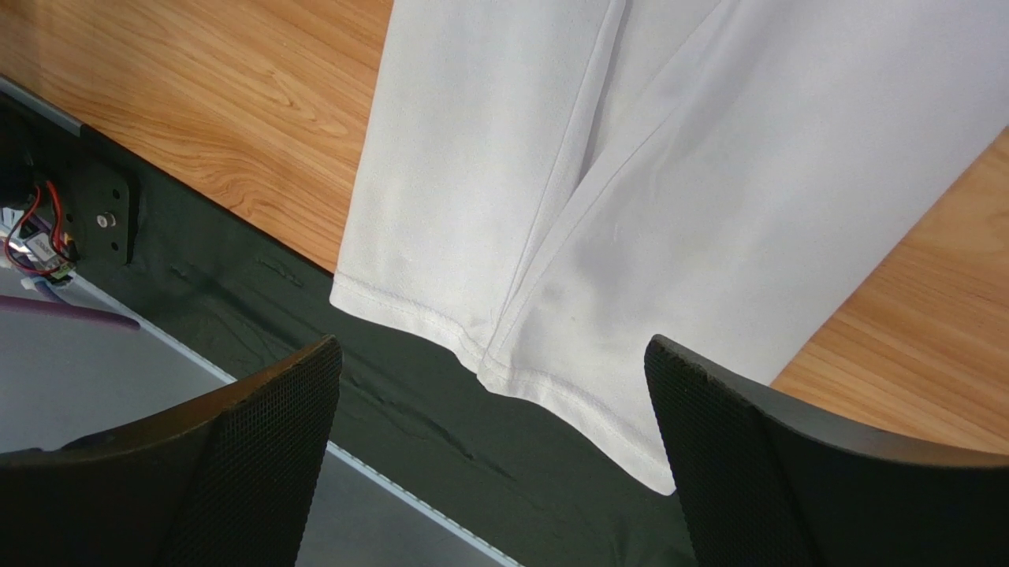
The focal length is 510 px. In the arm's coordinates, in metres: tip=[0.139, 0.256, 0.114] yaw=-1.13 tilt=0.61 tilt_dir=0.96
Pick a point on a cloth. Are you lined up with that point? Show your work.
Cloth: pixel (657, 166)
Going straight down, the gripper lands at: (570, 245)
Offset right in the image ≈ 0.035 m
Offset up in the image ≈ 0.037 m
Image right, in the arm's axes = (cos(yaw), sin(yaw)) = (cos(-1.13), sin(-1.13)) = (0.427, -0.904)
Image up, in the arm's axes = (-sin(yaw), cos(yaw)) = (0.904, 0.427)
Move = offset right × image right + offset up × image up = 0.035 × (0.427, -0.904) + 0.037 × (0.904, 0.427) = (0.048, -0.016) m
Target = tip + move = (0.139, 0.256) + (0.048, -0.016) = (0.187, 0.240) m
Distance to move = √(0.048² + (-0.016)²) = 0.051 m
Lined up (within 0.02 m)? 0.051 ≥ 0.02, so no
